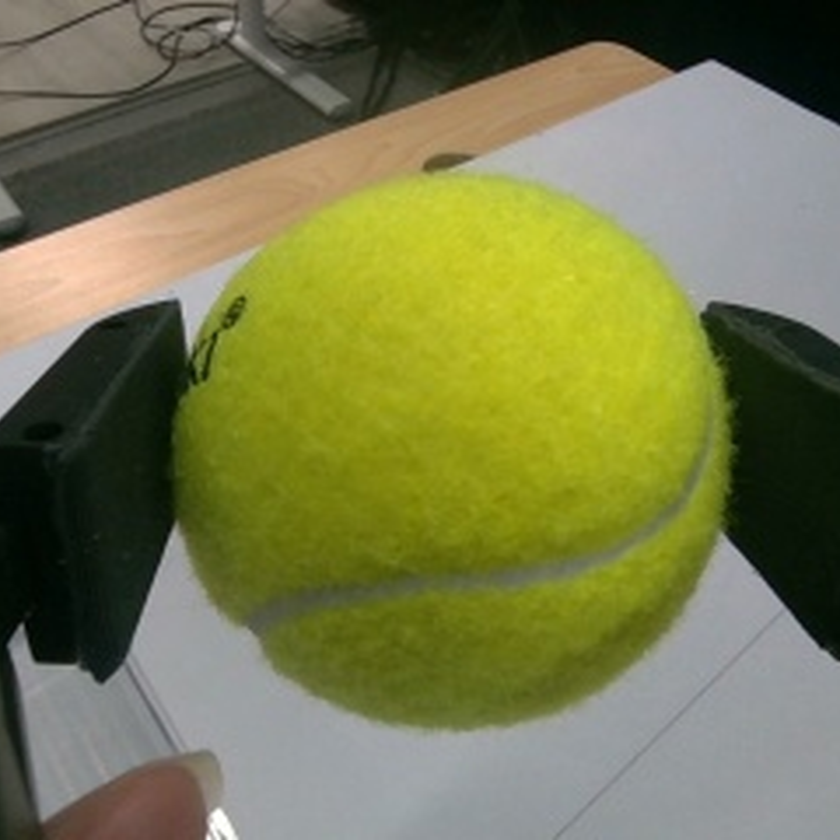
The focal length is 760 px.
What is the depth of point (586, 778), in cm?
24.6
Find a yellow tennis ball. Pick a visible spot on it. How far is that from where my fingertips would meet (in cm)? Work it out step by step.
Where the fingertips would meet: at (425, 387), depth ≈ 10.8 cm
Yellow tennis ball: at (453, 449), depth ≈ 7.8 cm
Forward = object depth - fingertip depth = 7.8 - 10.8 = -3.0 cm
Right of the fingertips ≈ 0.2 cm
Down from the fingertips ≈ 0.8 cm
Total distance = √(forward² + right² + down²) = √((-3.0)² + 0.2² + 0.8²) = 3.1 cm
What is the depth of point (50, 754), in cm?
23.9
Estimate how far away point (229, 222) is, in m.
0.461
